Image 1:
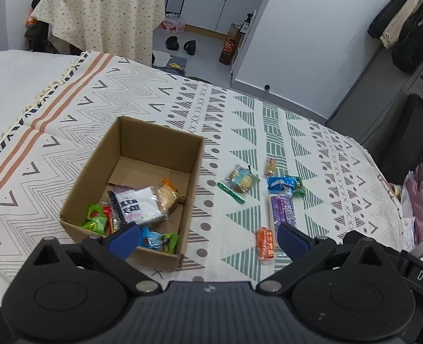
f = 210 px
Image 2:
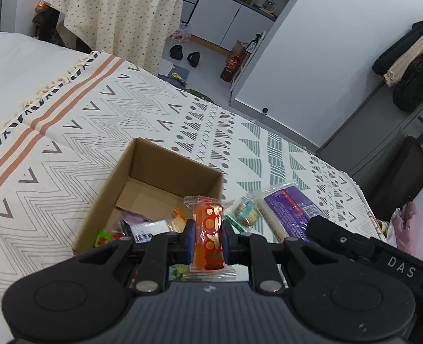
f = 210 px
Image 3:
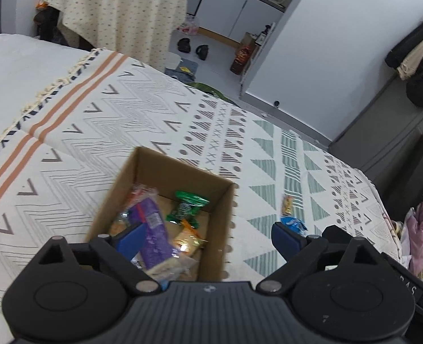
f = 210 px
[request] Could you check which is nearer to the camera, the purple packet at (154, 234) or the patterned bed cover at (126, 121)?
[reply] the purple packet
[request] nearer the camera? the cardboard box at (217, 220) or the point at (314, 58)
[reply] the cardboard box at (217, 220)
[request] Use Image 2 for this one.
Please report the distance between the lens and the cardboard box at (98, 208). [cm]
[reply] roughly 23.3 centimetres
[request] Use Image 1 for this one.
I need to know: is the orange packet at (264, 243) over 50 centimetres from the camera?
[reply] no
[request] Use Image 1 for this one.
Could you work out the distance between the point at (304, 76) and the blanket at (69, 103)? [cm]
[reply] roughly 157.5 centimetres
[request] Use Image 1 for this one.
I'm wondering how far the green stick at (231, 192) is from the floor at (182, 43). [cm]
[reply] roughly 209.4 centimetres
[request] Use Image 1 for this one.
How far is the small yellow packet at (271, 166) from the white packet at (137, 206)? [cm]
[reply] roughly 32.4 centimetres
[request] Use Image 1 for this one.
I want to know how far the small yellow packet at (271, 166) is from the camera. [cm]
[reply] roughly 48.0 centimetres
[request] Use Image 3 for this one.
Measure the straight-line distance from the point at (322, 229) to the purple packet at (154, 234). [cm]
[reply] roughly 41.4 centimetres
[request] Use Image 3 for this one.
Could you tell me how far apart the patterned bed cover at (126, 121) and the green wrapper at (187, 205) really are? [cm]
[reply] roughly 25.5 centimetres
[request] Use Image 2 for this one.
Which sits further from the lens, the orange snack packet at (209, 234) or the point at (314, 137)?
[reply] the point at (314, 137)
